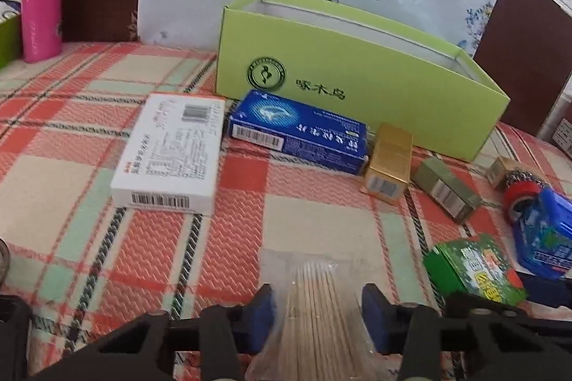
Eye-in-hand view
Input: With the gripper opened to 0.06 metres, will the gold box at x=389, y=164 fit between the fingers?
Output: Yes
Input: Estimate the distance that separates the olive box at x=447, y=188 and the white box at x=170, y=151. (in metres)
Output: Approx. 0.210 metres
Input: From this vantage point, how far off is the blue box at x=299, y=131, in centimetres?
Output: Approx. 25.0 centimetres
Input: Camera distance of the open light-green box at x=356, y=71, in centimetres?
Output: Approx. 26.8 centimetres
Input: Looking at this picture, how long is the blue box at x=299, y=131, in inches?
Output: Approx. 4.4 inches
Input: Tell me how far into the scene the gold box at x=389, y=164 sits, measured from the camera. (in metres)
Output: Approx. 0.242 metres
